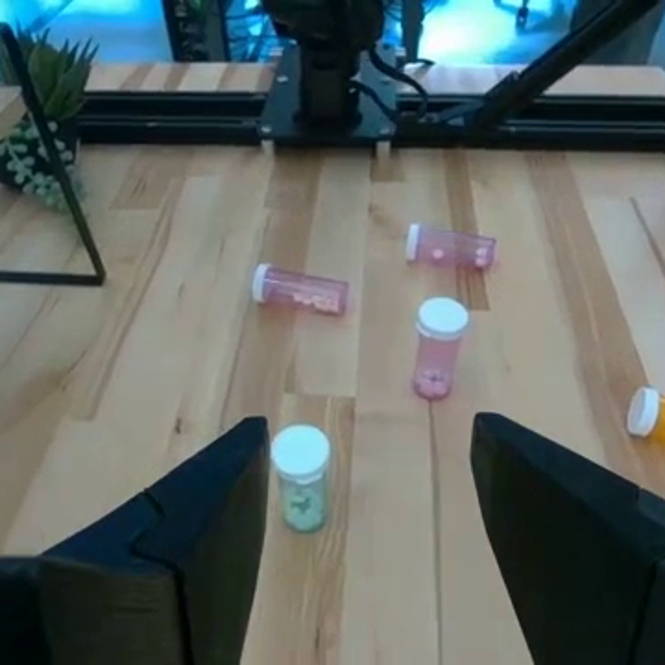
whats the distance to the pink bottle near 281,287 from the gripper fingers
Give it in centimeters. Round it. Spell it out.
Thirty centimetres.
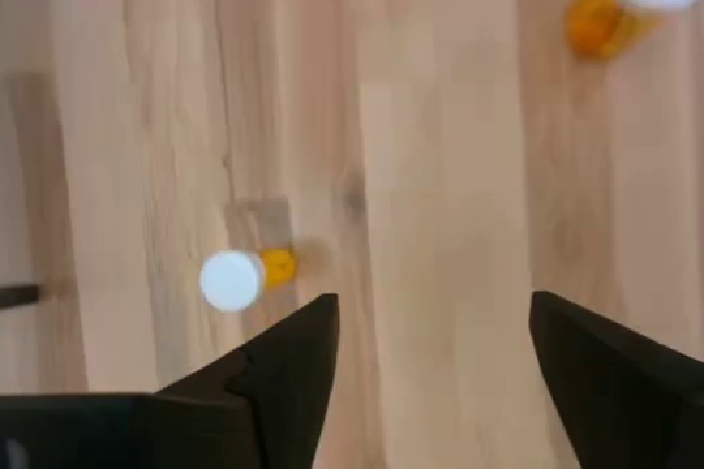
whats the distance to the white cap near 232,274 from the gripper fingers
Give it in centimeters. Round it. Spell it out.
Ten centimetres.
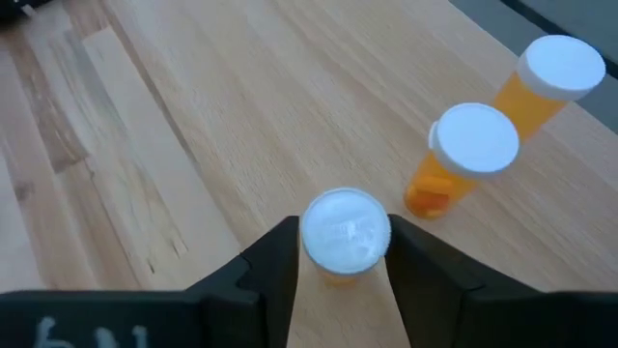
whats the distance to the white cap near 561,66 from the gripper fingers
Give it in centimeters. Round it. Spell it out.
Ten centimetres.
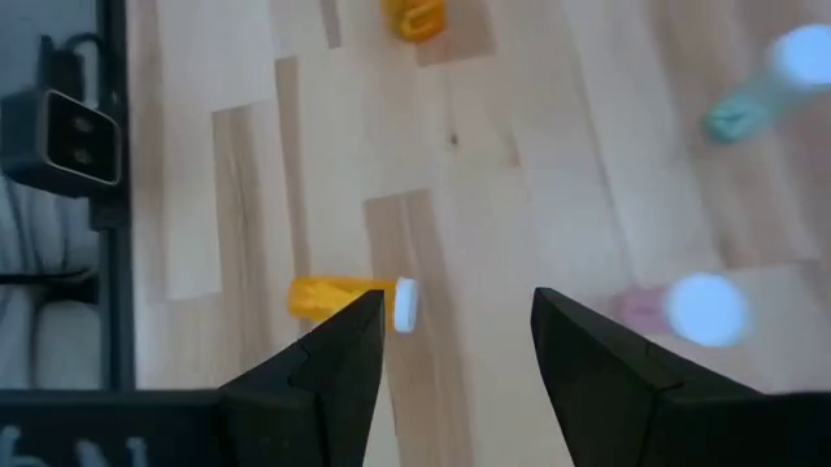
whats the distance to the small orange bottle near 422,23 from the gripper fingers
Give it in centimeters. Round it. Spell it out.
Nineteen centimetres.
